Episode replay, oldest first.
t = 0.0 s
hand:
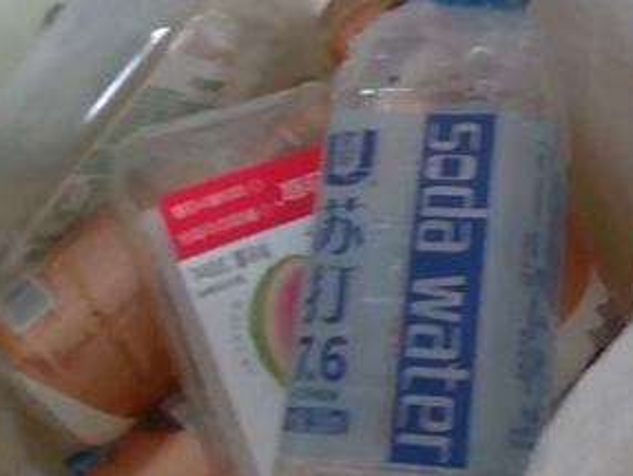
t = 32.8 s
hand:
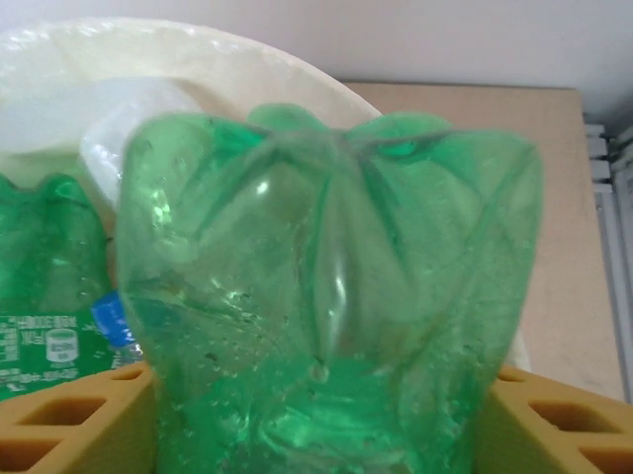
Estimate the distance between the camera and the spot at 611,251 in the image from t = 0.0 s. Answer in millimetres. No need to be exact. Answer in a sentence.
Looking through the camera, the spot at 611,251 in the image from t = 0.0 s is about 246 mm away.

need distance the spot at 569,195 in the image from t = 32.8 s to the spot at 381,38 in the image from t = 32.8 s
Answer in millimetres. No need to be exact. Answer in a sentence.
The distance separating the spot at 569,195 in the image from t = 32.8 s and the spot at 381,38 in the image from t = 32.8 s is roughly 270 mm.

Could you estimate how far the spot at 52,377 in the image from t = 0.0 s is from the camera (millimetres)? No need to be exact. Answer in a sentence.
The image puts the spot at 52,377 in the image from t = 0.0 s at a depth of 263 mm.

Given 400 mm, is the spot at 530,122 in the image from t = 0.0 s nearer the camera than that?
Yes.

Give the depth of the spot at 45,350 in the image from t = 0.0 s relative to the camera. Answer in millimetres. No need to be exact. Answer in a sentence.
The image puts the spot at 45,350 in the image from t = 0.0 s at a depth of 263 mm.

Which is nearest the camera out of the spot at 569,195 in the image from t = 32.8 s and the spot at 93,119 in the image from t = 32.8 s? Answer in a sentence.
Checking the spot at 569,195 in the image from t = 32.8 s against the spot at 93,119 in the image from t = 32.8 s, the one with less depth is the spot at 93,119 in the image from t = 32.8 s.

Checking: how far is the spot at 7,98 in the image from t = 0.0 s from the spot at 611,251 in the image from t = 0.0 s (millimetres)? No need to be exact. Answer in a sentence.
As the crow flies, the spot at 7,98 in the image from t = 0.0 s to the spot at 611,251 in the image from t = 0.0 s is 191 mm.

